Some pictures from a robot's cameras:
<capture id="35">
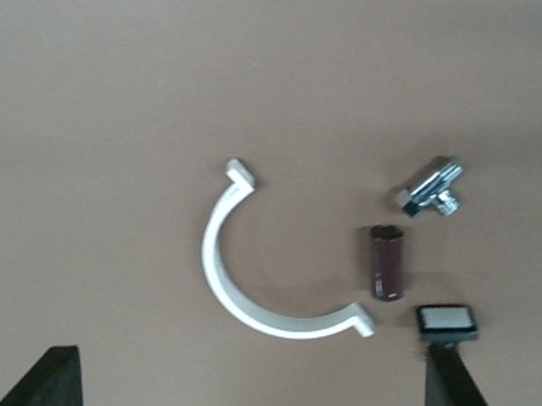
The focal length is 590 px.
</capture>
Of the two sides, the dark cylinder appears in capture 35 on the right.
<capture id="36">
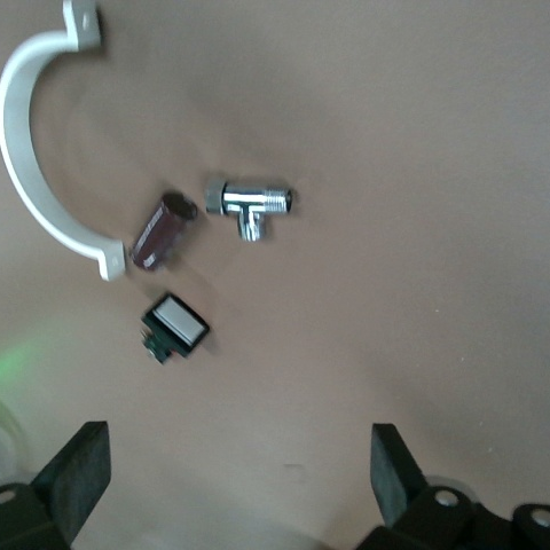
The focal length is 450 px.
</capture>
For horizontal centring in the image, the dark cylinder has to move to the right.
